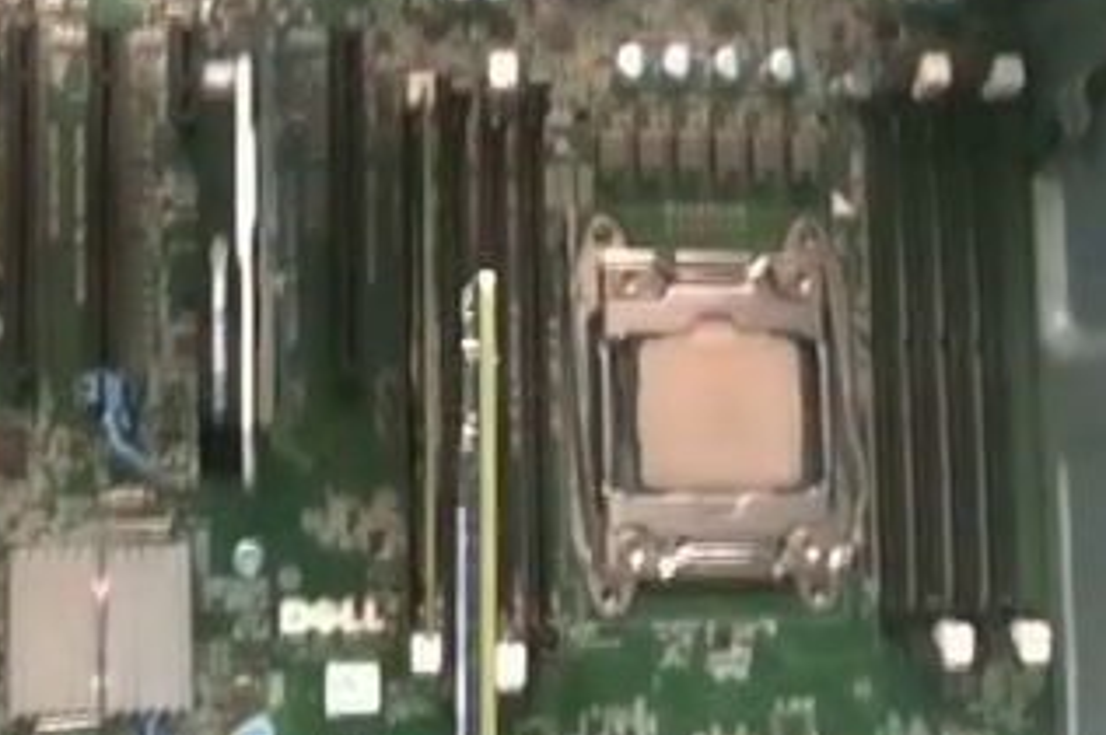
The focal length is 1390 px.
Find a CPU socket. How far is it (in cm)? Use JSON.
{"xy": [719, 442], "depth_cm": 35.8}
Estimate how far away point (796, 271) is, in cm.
36.3
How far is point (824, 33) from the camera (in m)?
0.38
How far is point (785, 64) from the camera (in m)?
0.37
